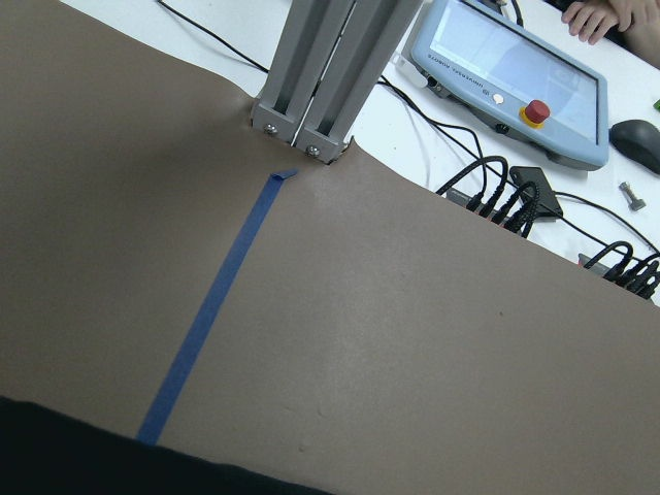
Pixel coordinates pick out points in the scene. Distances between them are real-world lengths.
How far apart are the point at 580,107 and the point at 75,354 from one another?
690 millimetres

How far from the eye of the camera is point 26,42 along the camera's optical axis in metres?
0.307

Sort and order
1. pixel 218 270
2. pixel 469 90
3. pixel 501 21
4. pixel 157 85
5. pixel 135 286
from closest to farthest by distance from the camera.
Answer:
pixel 135 286 → pixel 218 270 → pixel 157 85 → pixel 469 90 → pixel 501 21

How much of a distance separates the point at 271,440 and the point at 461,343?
0.464 feet

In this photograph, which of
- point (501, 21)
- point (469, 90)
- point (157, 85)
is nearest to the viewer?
point (157, 85)

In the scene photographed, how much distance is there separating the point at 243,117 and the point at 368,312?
0.163 m

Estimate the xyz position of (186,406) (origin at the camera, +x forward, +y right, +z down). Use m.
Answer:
(0.240, -0.073, 0.081)

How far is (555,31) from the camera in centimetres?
83.1

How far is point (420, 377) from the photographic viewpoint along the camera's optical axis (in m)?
0.294

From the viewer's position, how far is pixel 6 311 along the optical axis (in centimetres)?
23.1

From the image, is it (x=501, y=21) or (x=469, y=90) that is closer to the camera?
(x=469, y=90)

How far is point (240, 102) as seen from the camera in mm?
344

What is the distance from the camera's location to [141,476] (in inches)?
8.61

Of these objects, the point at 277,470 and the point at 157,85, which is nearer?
the point at 277,470

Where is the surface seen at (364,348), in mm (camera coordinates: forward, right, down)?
(290, 20, 62)

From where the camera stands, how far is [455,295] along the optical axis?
1.097 ft

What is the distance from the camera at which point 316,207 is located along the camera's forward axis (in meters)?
0.327

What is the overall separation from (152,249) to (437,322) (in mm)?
186

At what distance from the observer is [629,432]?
331 mm

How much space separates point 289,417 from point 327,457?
29 mm

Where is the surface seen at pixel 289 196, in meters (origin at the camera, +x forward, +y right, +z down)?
(0.322, -0.028, -0.034)

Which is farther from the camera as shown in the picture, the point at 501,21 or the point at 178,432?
the point at 501,21

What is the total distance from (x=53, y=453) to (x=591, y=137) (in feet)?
2.230
